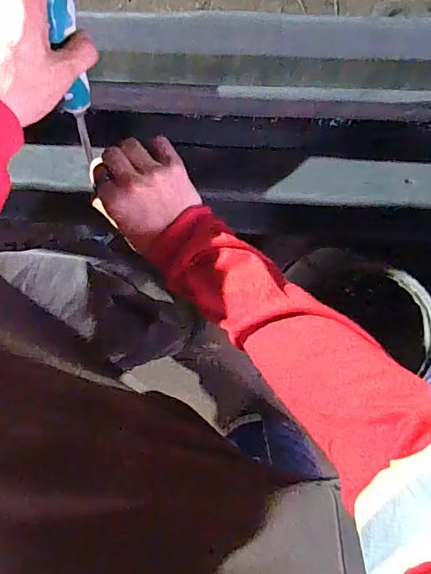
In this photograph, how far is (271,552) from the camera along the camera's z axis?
1.177 ft

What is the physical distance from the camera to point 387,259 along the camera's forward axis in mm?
661

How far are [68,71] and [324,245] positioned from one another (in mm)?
472

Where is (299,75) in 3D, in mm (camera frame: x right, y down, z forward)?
(78, -199, 409)

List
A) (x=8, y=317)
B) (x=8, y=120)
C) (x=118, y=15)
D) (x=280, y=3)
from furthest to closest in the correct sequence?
(x=280, y=3)
(x=8, y=317)
(x=118, y=15)
(x=8, y=120)

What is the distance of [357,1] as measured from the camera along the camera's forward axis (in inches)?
25.65

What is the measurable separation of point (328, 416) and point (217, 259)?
138 mm

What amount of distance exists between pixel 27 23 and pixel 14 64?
0.092ft

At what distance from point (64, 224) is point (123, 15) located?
395 mm

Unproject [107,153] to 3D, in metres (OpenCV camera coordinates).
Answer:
(-0.092, -0.114, 0.372)

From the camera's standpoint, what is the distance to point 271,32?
0.387 meters

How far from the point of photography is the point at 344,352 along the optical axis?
0.313 meters

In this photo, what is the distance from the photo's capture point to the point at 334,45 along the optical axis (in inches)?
15.38

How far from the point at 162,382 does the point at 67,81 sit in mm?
513

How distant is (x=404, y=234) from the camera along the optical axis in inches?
25.11

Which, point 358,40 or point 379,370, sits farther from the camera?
point 358,40

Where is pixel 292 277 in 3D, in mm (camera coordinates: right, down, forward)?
(116, -19, 709)

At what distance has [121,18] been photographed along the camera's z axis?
1.271ft

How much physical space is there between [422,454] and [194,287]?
191 mm

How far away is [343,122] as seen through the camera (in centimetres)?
42.7

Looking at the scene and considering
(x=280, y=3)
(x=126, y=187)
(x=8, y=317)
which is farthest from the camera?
(x=280, y=3)

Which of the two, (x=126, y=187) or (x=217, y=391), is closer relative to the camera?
(x=126, y=187)

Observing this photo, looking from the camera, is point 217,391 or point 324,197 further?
point 217,391
